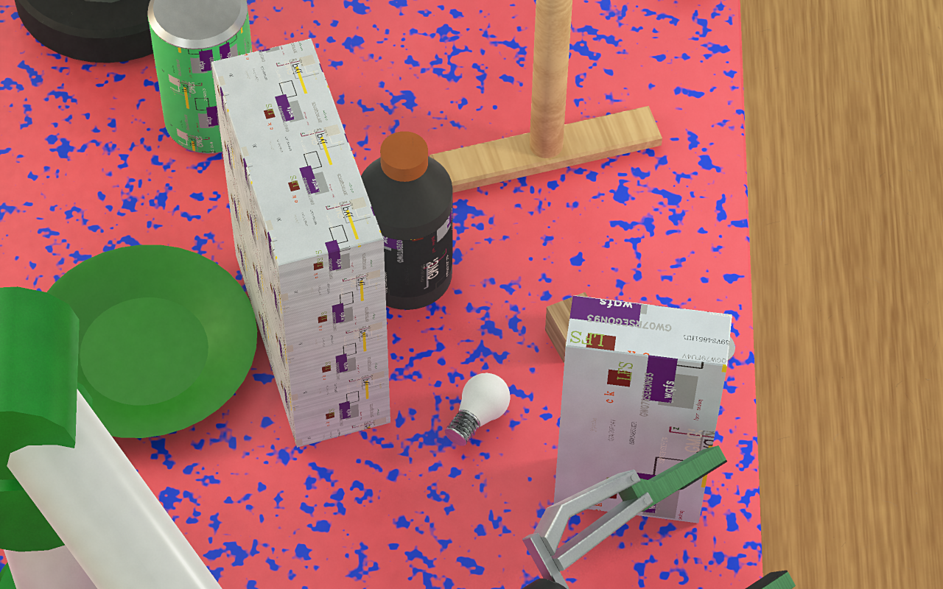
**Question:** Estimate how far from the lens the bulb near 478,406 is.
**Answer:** ~5.1 feet.

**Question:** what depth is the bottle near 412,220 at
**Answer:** ~5.0 feet.

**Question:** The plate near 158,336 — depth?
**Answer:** ~5.2 feet.

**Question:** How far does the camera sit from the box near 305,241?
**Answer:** ~4.6 feet.

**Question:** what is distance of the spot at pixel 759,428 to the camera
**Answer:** ~8.3 feet.

